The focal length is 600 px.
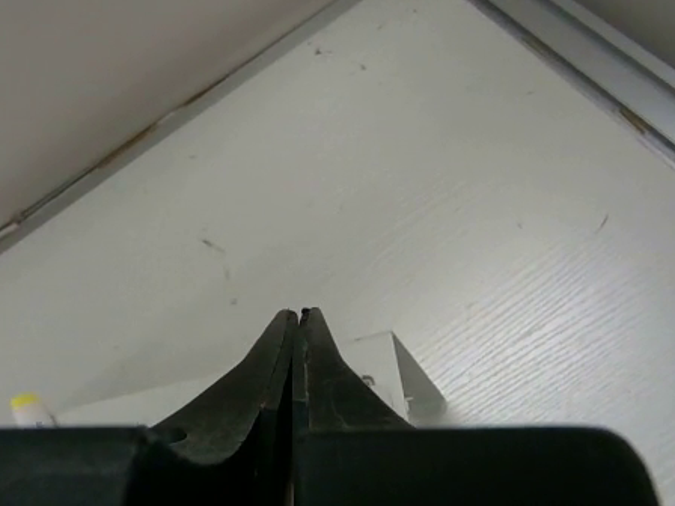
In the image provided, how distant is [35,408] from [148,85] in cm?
31.5

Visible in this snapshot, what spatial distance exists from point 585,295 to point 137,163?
35.0 cm

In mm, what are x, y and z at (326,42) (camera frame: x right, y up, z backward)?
(-9, 168, -474)

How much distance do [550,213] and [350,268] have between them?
4.96 inches

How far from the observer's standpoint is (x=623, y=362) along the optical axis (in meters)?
0.31

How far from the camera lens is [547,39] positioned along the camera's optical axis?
427mm

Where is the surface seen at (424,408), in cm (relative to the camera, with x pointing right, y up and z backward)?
(4.7, -8.5, -32.9)

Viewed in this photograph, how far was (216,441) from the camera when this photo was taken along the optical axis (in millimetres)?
71

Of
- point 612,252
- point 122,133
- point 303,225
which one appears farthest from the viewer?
point 122,133

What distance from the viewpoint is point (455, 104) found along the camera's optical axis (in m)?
0.41

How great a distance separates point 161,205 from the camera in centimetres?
45.4

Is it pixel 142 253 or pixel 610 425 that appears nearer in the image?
pixel 610 425

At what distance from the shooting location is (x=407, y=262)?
37.1 cm

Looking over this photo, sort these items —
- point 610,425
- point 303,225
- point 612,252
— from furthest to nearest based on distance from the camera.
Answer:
point 303,225 > point 612,252 > point 610,425

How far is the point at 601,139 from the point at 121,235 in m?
0.34

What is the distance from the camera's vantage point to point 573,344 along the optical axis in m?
0.32

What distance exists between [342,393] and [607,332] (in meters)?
0.27

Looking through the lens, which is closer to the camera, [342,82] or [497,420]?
[497,420]

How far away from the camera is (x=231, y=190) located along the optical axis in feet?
1.44

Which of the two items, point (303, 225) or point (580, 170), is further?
point (303, 225)

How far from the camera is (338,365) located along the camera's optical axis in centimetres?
10.5

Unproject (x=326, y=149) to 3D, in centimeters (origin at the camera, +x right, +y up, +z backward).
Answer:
(-0.8, 7.4, -42.8)

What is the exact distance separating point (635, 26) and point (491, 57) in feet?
0.31
